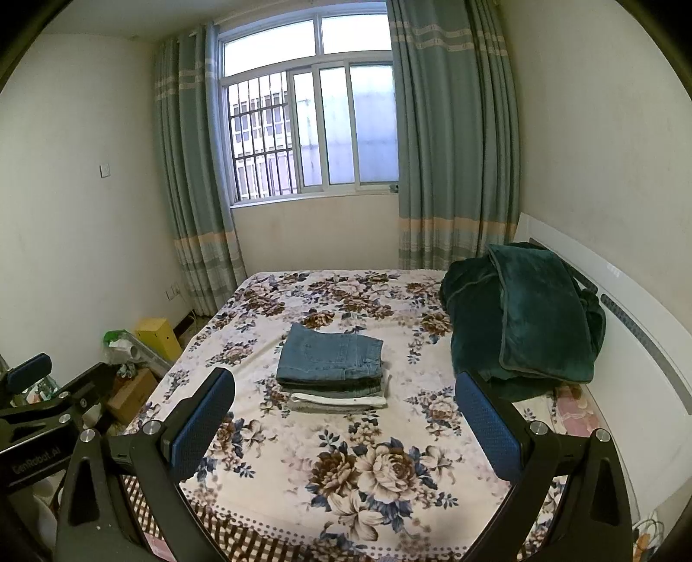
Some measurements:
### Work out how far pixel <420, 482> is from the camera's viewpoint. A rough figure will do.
Around 23 in.

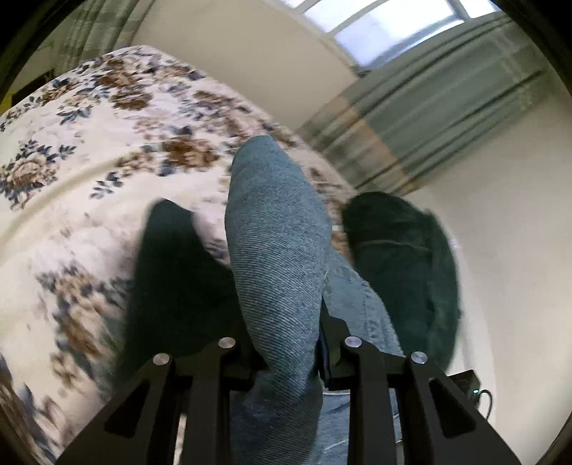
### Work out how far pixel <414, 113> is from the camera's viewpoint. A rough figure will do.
Around 38 in.

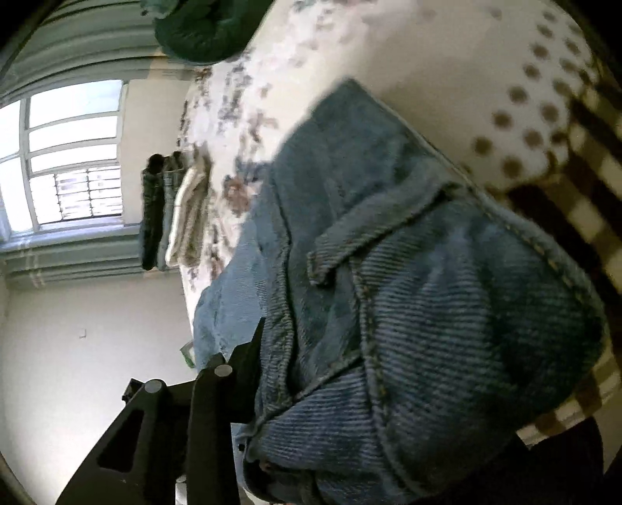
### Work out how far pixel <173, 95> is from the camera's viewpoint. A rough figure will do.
Around 45 in.

